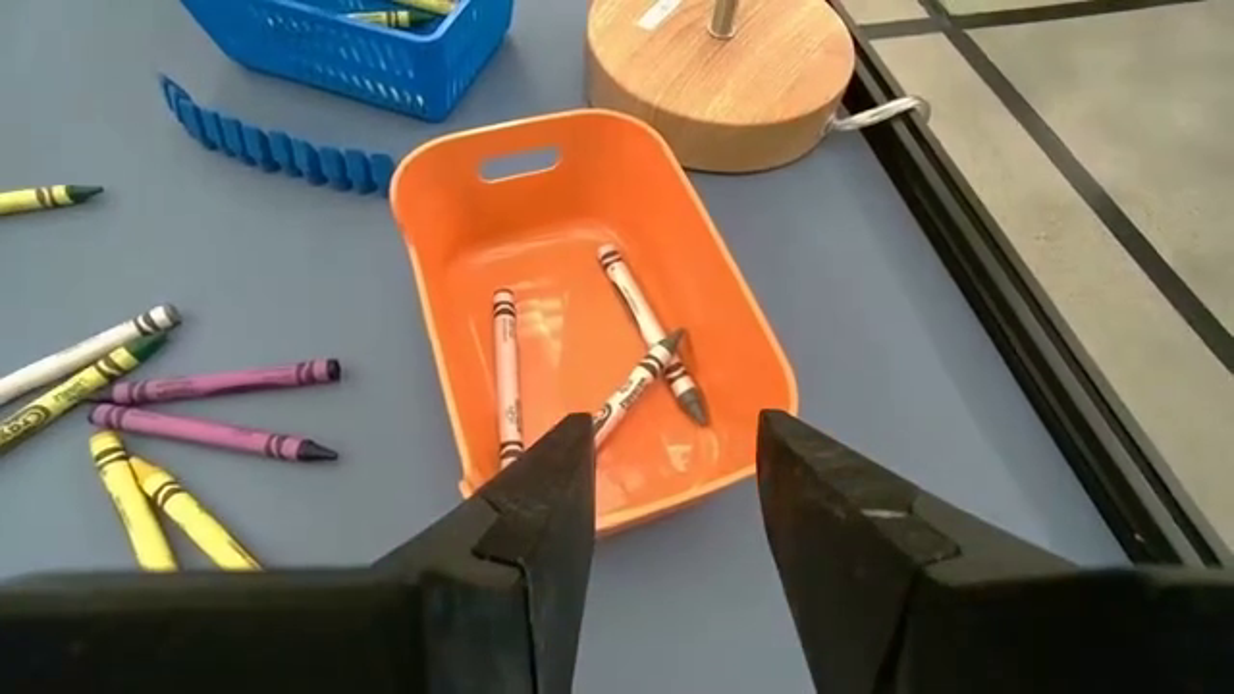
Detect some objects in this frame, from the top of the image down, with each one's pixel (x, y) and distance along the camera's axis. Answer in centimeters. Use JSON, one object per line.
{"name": "blue plastic basket", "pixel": [423, 72], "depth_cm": 28.8}
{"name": "round wooden base", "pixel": [756, 99], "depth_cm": 29.5}
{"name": "blue plastic strip", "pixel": [357, 170], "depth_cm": 28.5}
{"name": "orange plastic basket", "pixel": [527, 207], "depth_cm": 27.0}
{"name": "white crayon", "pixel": [506, 353], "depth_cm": 24.5}
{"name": "white crayon", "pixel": [658, 357], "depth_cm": 24.0}
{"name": "white crayon", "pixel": [58, 365], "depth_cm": 23.6}
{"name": "purple crayon", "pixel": [319, 371], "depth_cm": 24.0}
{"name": "white crayon", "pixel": [687, 394], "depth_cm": 24.1}
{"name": "purple crayon", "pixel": [107, 415], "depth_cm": 22.7}
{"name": "yellow crayon", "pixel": [35, 415], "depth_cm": 22.6}
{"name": "yellow crayon", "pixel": [201, 527], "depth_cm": 21.0}
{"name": "yellow crayon", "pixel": [151, 548], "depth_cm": 20.5}

